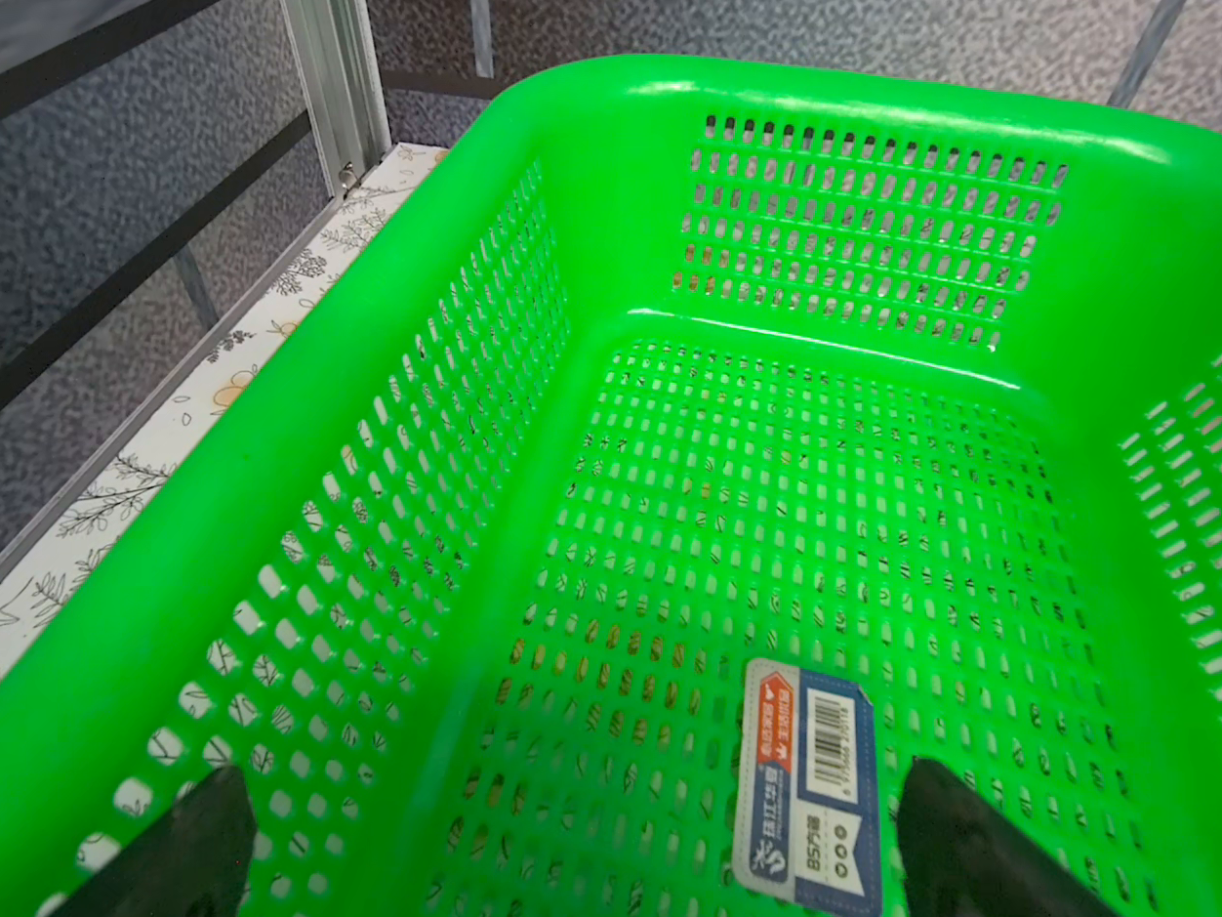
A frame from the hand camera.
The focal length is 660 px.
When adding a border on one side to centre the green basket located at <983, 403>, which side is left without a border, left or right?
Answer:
left
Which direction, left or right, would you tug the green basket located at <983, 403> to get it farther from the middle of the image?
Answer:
right
